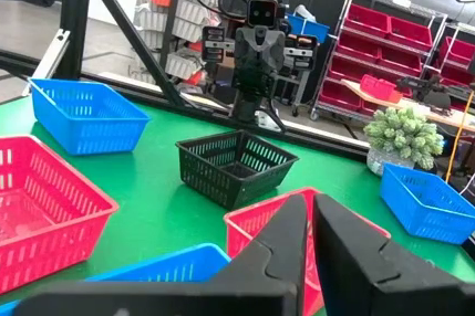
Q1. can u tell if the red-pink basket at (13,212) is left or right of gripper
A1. Left.

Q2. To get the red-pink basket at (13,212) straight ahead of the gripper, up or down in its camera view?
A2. Down.

